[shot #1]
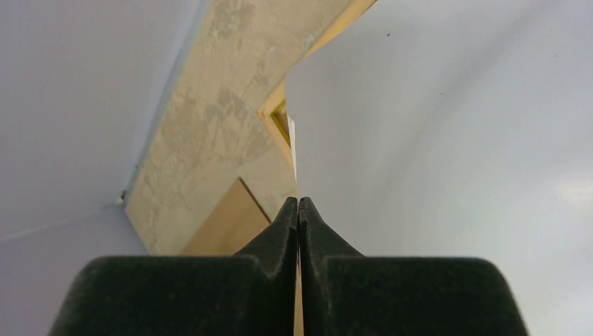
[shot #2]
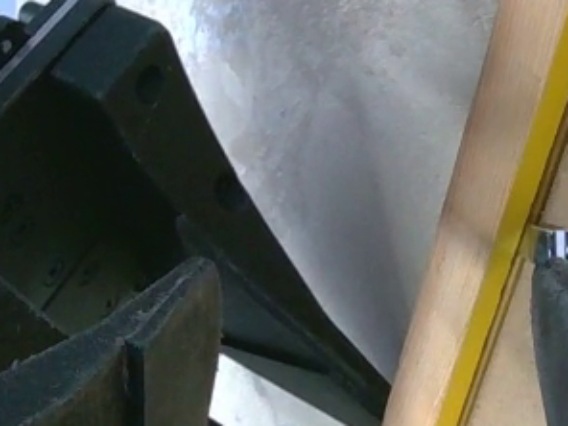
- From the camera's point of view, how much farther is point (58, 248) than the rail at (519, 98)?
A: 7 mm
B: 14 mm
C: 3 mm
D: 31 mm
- D
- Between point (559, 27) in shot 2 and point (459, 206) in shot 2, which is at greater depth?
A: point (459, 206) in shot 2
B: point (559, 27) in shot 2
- A
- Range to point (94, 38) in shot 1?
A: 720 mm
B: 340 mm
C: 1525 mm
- B
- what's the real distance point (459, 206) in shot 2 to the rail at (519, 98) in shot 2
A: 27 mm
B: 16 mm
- A
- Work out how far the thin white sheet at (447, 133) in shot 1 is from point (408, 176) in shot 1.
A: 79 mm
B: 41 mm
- B
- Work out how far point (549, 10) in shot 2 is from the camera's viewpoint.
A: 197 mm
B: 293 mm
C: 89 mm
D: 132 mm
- D
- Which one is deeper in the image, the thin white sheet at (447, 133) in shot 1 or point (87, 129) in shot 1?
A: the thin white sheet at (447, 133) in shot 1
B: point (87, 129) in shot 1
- B
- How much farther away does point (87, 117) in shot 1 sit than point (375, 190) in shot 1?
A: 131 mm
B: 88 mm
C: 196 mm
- C
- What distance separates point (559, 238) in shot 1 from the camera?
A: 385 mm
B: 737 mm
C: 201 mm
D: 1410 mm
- C
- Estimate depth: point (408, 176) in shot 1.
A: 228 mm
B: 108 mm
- A
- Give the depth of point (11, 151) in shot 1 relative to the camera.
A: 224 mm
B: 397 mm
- B
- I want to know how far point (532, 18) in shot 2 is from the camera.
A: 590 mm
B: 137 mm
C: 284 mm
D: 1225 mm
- B
